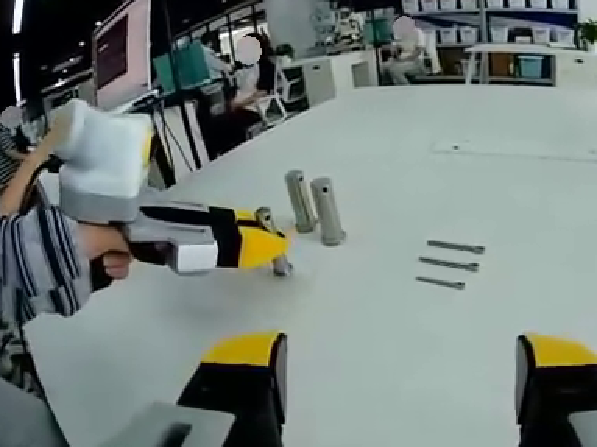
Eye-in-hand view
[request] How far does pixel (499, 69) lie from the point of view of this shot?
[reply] 3.460 m.
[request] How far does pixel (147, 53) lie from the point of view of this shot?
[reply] 0.556 m.
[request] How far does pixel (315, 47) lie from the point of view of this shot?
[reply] 4.834 m.
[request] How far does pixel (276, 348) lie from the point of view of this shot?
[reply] 0.101 m.
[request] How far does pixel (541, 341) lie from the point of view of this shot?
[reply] 0.079 m.
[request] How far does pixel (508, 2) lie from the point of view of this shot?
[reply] 3.316 m.
